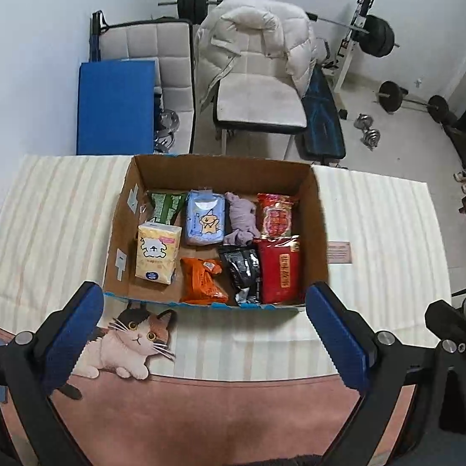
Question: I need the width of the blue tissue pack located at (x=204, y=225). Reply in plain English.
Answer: I'd estimate 7.2 cm.

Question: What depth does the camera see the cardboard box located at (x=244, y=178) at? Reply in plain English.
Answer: 48.6 cm or so.

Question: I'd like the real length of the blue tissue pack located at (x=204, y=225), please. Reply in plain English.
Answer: Somewhere around 10.6 cm.

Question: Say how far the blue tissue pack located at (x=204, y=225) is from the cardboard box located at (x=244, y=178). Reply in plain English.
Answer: Close to 11.8 cm.

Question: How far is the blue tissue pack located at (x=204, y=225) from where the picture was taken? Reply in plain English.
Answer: 47.6 cm.

